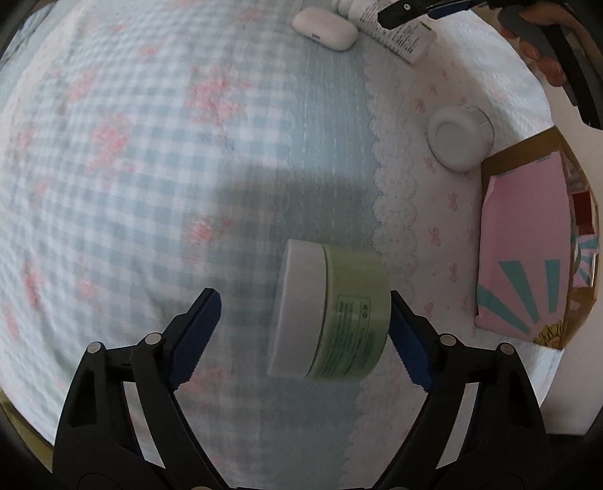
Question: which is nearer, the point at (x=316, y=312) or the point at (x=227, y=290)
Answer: Of the point at (x=316, y=312) and the point at (x=227, y=290), the one in front from the camera's view is the point at (x=316, y=312).

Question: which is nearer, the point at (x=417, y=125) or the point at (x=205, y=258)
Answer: Of the point at (x=417, y=125) and the point at (x=205, y=258), the one in front from the camera's view is the point at (x=205, y=258).

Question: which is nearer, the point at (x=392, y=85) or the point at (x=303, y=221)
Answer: Of the point at (x=392, y=85) and the point at (x=303, y=221), the one in front from the camera's view is the point at (x=303, y=221).

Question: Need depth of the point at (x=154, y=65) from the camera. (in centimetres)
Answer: The camera sees the point at (x=154, y=65) at a depth of 12.6 cm.

